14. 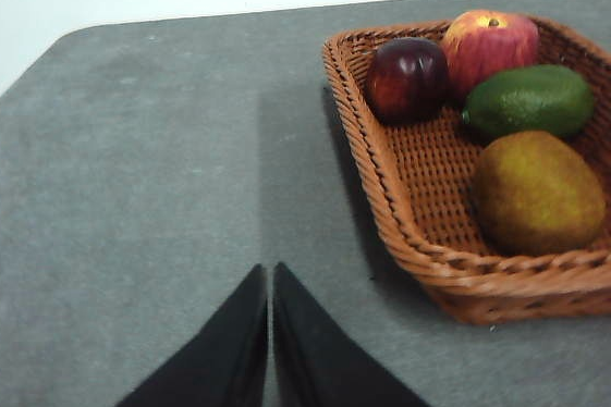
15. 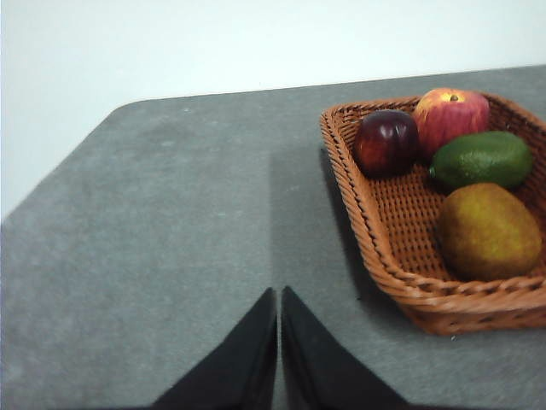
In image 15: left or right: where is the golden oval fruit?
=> right
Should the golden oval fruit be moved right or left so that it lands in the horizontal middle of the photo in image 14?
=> left
